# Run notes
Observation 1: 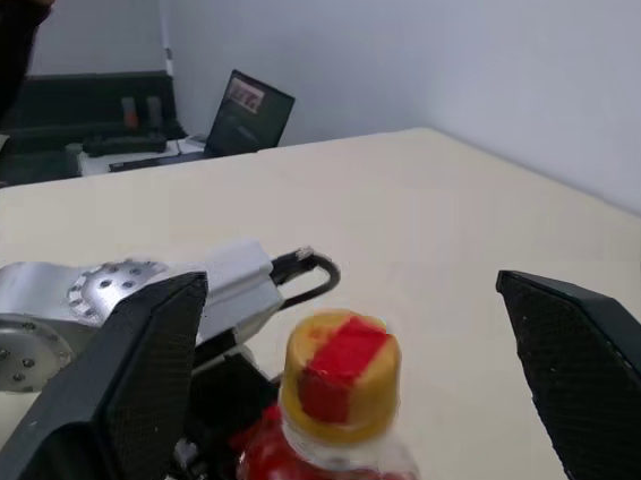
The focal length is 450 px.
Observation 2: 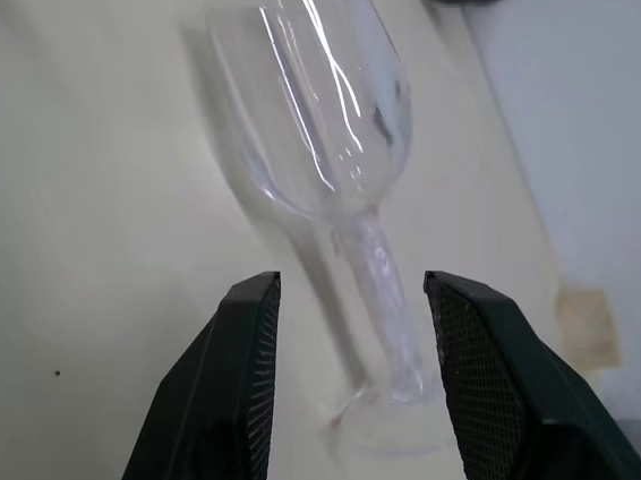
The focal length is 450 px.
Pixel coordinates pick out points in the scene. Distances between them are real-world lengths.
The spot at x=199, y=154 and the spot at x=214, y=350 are 0.130 meters apart.
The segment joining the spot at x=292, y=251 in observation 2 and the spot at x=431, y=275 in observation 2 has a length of 0.111 meters.
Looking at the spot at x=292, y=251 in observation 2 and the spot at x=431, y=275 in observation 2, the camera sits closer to the spot at x=431, y=275 in observation 2.
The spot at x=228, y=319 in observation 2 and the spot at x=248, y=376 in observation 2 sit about 0.013 meters from each other.
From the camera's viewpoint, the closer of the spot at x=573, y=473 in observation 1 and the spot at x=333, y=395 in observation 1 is the spot at x=573, y=473 in observation 1.
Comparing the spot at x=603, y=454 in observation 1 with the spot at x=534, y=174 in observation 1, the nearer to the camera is the spot at x=603, y=454 in observation 1.
